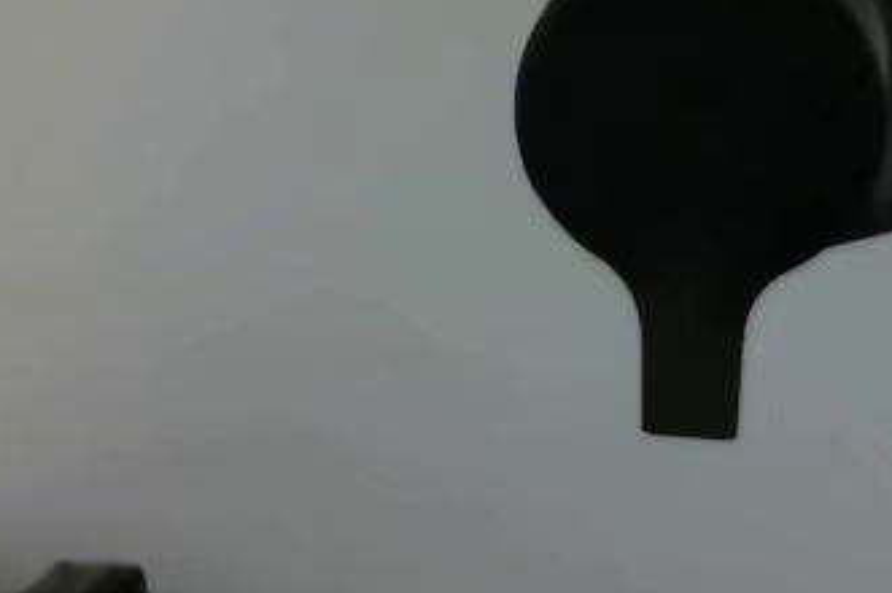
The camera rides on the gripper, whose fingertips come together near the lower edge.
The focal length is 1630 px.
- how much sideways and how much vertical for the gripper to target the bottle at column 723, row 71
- right 0.1 centimeters / up 3.2 centimeters
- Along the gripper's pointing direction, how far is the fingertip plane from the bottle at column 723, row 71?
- 2.4 centimeters
